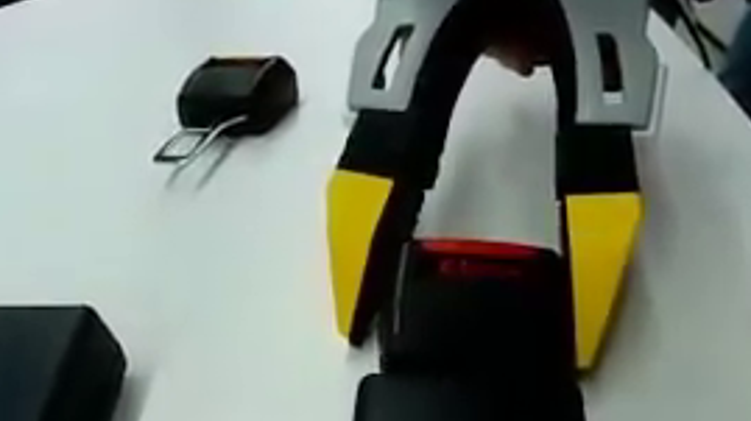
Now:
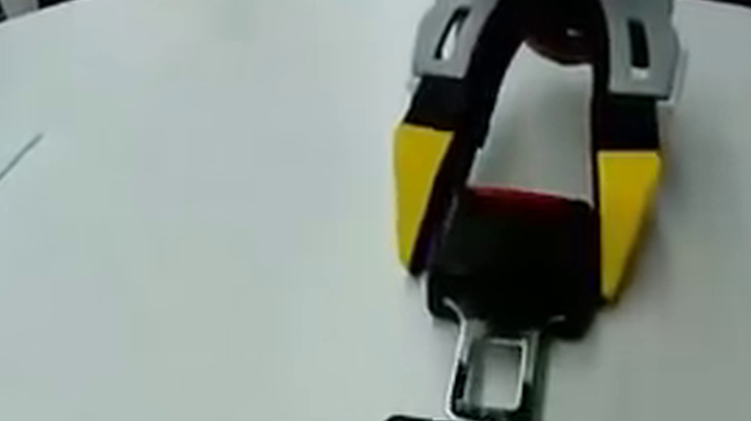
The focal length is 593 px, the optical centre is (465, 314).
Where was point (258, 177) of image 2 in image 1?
[51, 150]
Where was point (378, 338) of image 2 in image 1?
[70, 258]
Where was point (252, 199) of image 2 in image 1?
[40, 167]
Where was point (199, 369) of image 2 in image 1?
out of view
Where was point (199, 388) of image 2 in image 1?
out of view
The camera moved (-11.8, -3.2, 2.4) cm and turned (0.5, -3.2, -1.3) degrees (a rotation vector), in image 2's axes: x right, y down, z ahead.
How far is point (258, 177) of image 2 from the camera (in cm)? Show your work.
Match in image 1: (51, 150)
Lens distortion: too large to triangulate
Depth ≈ 24.7 cm
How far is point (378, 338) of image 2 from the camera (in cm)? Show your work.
Match in image 1: (70, 258)
Lens distortion: too large to triangulate
Depth ≈ 18.2 cm
